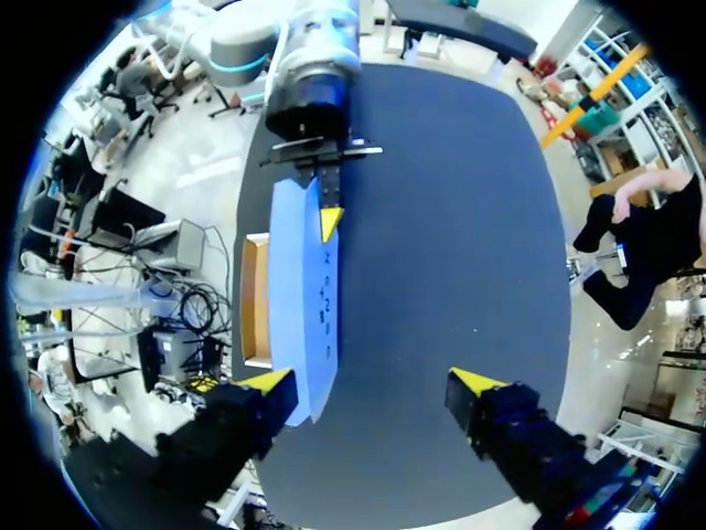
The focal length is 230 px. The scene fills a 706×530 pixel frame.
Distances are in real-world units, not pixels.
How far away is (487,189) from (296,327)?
0.422m

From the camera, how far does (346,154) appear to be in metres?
0.215

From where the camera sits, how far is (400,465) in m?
0.330

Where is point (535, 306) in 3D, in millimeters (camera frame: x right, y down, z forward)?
(331, 46, 370)

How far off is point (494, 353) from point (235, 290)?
46.9cm

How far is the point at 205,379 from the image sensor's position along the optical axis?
0.925 m

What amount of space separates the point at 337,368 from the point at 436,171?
38.6 centimetres

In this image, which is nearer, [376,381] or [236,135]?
[376,381]

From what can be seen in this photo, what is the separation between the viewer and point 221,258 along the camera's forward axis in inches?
39.22

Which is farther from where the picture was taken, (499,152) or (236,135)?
(236,135)

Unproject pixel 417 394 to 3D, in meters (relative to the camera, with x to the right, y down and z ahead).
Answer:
(0.081, 0.184, 0.345)

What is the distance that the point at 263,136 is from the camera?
1.238 feet

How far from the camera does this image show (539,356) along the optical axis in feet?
1.188

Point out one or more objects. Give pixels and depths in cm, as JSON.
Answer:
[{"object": "lid", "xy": [300, 286], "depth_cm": 17.7}]

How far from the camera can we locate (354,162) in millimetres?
377

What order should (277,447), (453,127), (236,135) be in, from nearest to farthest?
(277,447), (453,127), (236,135)

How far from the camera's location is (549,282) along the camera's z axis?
0.377 metres

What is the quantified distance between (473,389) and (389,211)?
0.333 m
